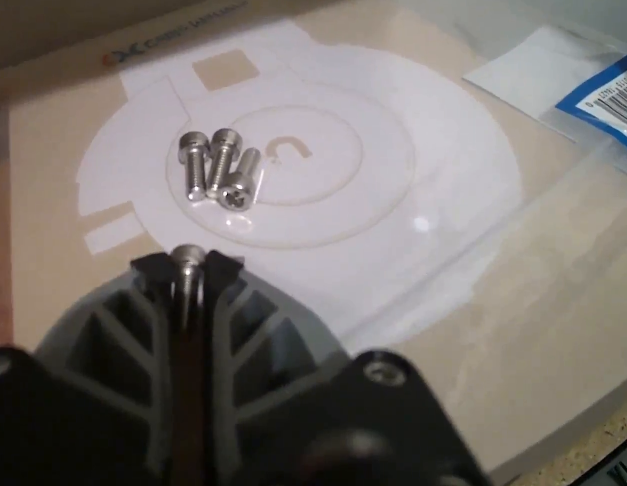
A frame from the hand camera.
* **the point at x=324, y=373 depth:** 8.6 centimeters
* **the point at x=379, y=62 or the single screw @ x=187, y=262 farther away:** The point at x=379, y=62
* **distance camera to the point at x=563, y=193:** 14.0 centimeters
